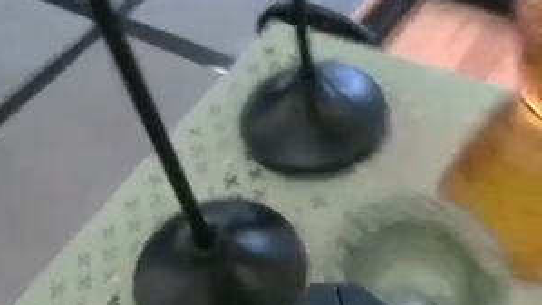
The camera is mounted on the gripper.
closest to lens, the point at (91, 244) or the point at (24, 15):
The point at (91, 244)
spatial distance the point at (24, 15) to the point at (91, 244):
8 ft
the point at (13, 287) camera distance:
5 ft
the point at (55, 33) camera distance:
7 ft
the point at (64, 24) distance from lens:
7 ft
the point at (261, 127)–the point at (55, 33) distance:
7 ft
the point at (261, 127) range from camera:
1 ft
